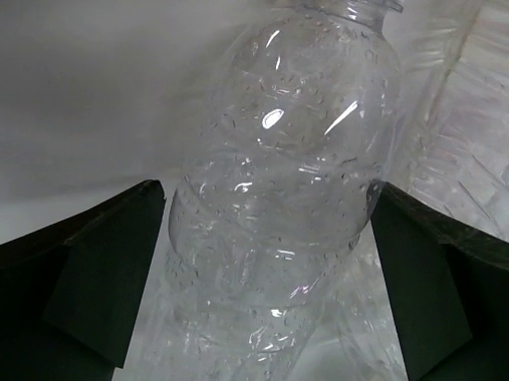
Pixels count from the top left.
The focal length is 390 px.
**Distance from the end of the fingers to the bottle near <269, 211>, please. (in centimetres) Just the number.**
0.9

